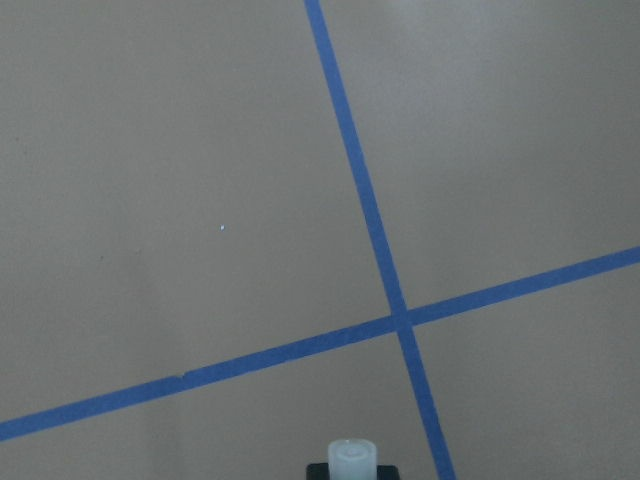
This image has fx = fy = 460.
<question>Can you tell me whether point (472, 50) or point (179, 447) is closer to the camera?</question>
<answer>Point (179, 447)</answer>
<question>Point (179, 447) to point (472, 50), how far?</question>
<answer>32 cm</answer>
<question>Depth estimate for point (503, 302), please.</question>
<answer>29 cm</answer>
